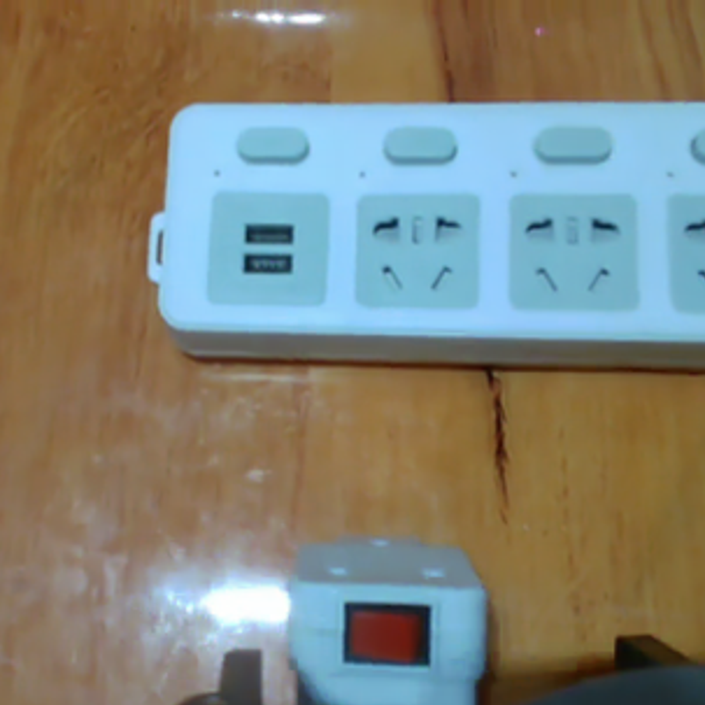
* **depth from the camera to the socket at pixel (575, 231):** 0.29 meters.
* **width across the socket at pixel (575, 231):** 0.03 meters.
